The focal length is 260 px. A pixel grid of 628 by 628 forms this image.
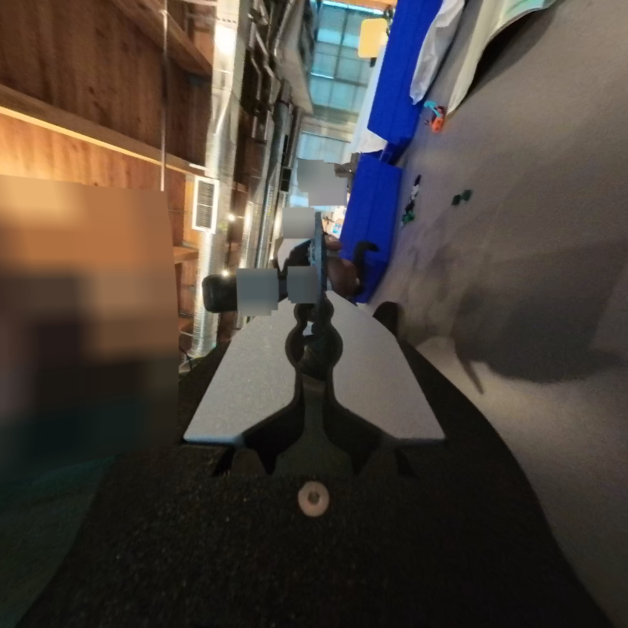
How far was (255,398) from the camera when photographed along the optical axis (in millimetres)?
73

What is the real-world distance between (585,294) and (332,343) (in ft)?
0.326

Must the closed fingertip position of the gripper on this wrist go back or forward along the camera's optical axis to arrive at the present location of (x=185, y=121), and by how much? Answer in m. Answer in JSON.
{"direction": "forward", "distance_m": 3.711}

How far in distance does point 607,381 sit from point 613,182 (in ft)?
0.251

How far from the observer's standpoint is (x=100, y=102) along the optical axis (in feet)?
8.646

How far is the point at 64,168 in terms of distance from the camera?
248.4cm

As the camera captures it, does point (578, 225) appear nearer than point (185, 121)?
Yes

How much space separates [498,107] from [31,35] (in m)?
3.539

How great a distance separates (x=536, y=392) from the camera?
112 mm

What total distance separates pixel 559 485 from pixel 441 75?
0.600m

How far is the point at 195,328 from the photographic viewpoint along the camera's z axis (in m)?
4.141

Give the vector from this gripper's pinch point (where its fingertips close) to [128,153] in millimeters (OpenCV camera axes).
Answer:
(-1943, -1673, 2618)

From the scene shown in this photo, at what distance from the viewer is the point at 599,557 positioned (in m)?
0.077

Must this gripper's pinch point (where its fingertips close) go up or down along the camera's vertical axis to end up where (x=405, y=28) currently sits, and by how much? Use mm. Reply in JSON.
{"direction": "up", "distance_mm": 555}

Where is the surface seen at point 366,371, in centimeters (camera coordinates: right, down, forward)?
(1.6, 1.8, 8.2)

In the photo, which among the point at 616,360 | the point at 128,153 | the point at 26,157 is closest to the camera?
the point at 616,360

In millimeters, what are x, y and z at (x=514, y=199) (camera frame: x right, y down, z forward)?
(122, -70, 161)

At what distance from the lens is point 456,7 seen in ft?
1.137

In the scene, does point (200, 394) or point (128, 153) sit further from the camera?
point (128, 153)

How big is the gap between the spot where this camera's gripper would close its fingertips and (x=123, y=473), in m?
0.106

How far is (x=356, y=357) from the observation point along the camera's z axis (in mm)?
88

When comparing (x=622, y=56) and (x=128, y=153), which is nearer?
(x=622, y=56)

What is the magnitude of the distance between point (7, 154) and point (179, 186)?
7.103 ft

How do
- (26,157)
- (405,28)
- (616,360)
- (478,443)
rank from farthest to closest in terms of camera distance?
(26,157)
(405,28)
(616,360)
(478,443)

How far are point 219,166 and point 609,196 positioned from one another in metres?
4.174

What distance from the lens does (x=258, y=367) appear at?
8.4 centimetres

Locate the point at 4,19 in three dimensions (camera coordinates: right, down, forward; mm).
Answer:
(-2195, -2088, 1870)
